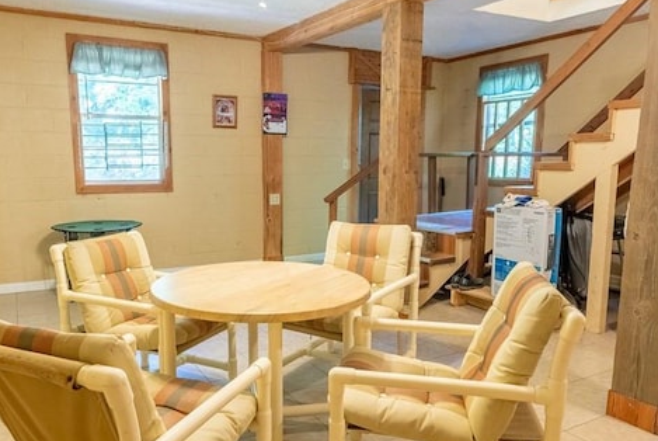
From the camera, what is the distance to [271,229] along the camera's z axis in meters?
5.59

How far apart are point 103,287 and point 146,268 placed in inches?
10.8

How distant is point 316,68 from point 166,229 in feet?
7.98

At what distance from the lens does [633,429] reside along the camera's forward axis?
2335 mm

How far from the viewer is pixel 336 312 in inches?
69.5

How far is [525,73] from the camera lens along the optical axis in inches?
231

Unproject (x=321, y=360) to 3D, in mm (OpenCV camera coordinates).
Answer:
(-45, 823, 3029)

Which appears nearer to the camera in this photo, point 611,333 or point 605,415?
point 605,415

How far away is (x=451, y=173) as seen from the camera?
6.89m

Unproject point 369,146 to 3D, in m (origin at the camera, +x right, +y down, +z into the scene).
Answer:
(0.48, -0.88, 6.35)

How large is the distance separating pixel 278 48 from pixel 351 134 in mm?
1375

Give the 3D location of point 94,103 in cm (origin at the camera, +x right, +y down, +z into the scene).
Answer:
(-214, -107, 463)

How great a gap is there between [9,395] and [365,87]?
221 inches

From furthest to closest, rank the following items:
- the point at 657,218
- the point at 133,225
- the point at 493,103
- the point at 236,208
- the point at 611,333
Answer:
1. the point at 493,103
2. the point at 236,208
3. the point at 133,225
4. the point at 611,333
5. the point at 657,218

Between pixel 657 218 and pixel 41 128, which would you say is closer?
pixel 657 218

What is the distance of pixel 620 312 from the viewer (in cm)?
241

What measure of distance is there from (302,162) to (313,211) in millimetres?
579

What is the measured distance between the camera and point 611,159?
350 cm

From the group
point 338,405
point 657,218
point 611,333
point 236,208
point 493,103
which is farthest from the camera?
point 493,103

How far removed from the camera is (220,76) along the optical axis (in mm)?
5175

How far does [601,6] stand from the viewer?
4.66 meters

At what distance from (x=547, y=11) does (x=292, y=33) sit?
2.37 metres

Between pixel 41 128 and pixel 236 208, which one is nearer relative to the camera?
pixel 41 128
